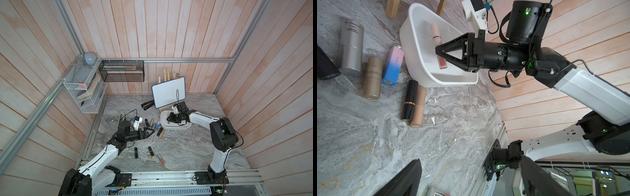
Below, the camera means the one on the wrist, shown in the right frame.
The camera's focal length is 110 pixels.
wrist cam: the pink lipstick located at (x=435, y=36) above or below the jaws' center line, how far
Tell me briefly. Nudge it 3.8 inches up.
I want to touch the storage box located at (x=418, y=56). How should I move, in my own frame? Use a full sentence. Move the gripper 3.6 inches to the left, 2.6 inches up and 5.6 inches forward.
Forward distance along the tool axis, fingertips to the pink lipstick located at (x=435, y=36)? Tell me briefly. Something like 8.1 inches.
left or right of the jaws: the pink lipstick located at (x=435, y=36)
Tell me briefly. Hmm, left.
